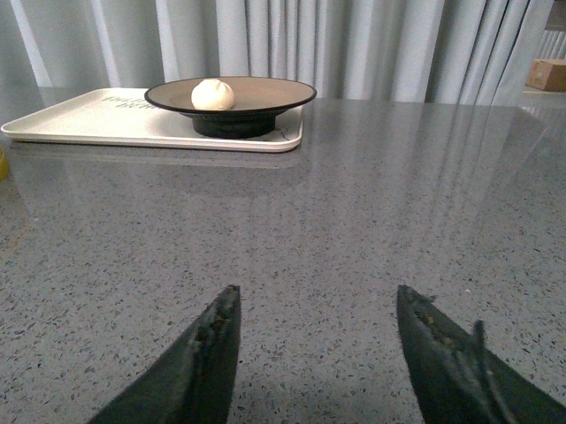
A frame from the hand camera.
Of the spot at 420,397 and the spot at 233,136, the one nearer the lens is the spot at 420,397.
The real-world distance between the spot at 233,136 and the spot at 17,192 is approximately 9.2 in.
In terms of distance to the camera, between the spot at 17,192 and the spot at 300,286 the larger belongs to the spot at 17,192.
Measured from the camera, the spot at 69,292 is 8.1 in away.
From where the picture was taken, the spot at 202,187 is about 13.1 in away.
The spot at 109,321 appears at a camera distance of 7.3 in.
